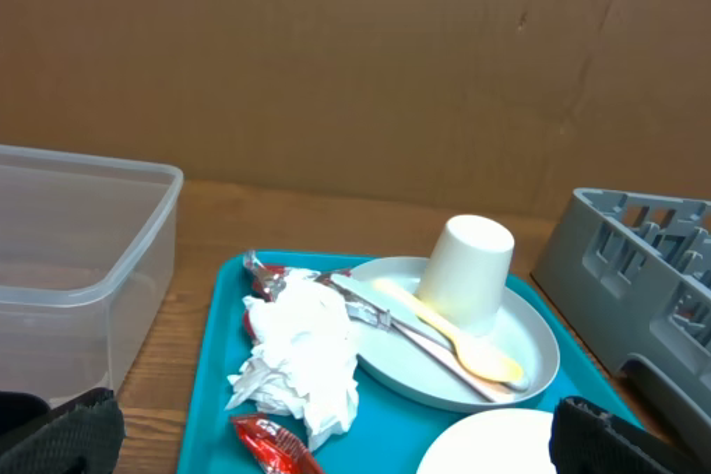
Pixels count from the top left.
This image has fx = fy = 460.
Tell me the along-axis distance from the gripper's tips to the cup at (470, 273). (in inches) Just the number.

9.9

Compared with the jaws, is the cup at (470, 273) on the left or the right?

right

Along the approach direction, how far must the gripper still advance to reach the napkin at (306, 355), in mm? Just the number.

156

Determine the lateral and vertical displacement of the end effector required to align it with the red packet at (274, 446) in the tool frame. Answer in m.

0.035 left, then 0.140 down

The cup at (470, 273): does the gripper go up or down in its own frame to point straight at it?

down

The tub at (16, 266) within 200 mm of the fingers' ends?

Nope

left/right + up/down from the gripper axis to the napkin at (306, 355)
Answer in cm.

1.9 left, then 11.1 down

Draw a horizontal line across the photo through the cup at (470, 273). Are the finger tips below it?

Yep

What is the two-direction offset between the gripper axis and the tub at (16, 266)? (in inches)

11.0 left, then 4.4 down

